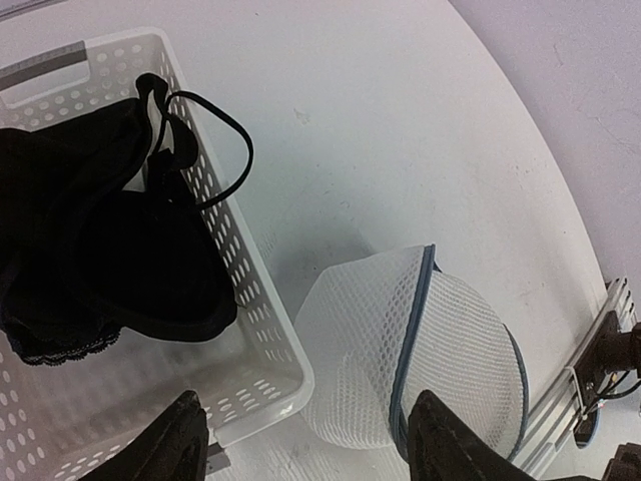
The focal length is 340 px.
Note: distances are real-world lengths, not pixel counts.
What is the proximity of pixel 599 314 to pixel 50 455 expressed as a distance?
763mm

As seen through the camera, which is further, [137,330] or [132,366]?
[132,366]

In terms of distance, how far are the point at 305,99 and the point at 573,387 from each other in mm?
527

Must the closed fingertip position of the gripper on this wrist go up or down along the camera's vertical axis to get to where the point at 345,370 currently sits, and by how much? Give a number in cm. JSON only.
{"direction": "down", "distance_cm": 3.2}

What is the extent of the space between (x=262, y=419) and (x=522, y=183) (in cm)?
47.9

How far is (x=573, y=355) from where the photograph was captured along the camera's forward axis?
391 millimetres

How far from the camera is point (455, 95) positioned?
451 mm

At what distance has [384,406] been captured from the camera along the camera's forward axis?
183 mm

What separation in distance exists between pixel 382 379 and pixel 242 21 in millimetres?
406

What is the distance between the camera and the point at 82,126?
20.9cm

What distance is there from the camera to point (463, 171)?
40.1 centimetres

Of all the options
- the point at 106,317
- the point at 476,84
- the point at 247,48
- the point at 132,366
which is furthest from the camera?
the point at 476,84

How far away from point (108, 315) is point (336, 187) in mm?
235

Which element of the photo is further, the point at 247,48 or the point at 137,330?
the point at 247,48

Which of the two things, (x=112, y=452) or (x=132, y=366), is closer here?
(x=112, y=452)

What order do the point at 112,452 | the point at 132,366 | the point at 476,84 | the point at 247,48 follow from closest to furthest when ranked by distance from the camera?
the point at 112,452 → the point at 132,366 → the point at 247,48 → the point at 476,84

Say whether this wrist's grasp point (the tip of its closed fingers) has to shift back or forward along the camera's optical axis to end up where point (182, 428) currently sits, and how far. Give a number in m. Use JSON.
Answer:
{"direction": "back", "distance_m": 0.019}

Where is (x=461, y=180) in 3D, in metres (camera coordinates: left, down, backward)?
(-0.185, -0.067, -0.394)

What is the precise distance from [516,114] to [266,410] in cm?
60.2

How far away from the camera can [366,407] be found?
0.630ft

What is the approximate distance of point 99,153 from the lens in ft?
0.619

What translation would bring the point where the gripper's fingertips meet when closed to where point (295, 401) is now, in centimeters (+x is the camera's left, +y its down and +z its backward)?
(0.8, 3.8, -7.9)

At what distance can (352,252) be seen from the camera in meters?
0.311

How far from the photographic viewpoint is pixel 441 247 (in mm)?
350

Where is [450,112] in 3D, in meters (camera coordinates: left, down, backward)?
(-0.193, -0.171, -0.431)

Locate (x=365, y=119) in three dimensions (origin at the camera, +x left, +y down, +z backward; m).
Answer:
(-0.059, -0.130, -0.367)

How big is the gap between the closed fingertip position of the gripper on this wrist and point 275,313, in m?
0.095
